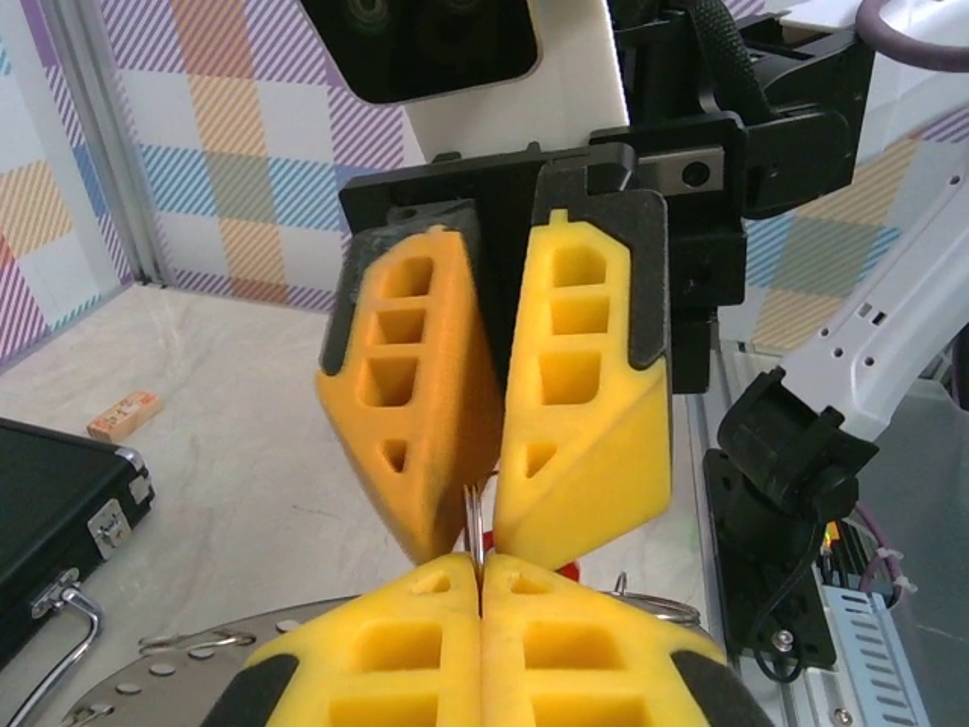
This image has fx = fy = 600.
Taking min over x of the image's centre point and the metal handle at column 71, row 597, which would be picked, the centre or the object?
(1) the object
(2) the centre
1
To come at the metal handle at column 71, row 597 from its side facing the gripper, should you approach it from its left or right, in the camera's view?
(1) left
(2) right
2
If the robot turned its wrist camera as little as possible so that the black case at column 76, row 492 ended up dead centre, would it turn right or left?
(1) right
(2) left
2
